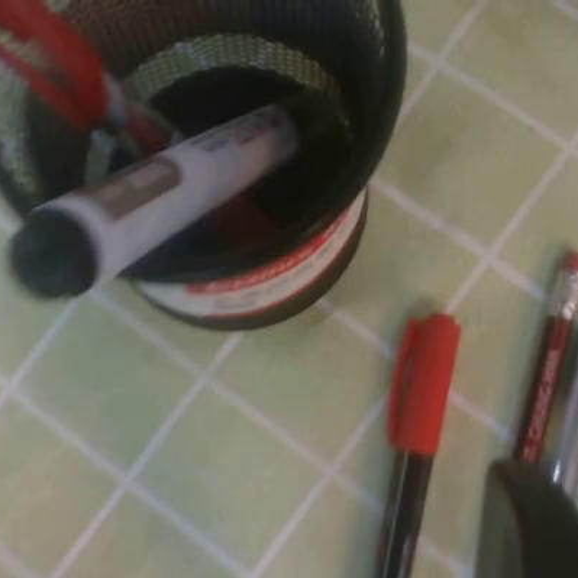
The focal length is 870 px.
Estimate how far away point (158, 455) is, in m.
0.27
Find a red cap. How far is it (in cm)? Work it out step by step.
Position in the image: (426, 362)
Edge pixels: (408, 451), (436, 314)
Size in the image = √((436 − 408)² + (451 − 314)²) = 140 px
Physical size ≈ 4.1 cm
Depth = focal length × physical size / size in the image = 870 × 4.1 / 140 = 25.5 cm
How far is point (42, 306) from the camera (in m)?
0.28
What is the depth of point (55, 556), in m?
0.27
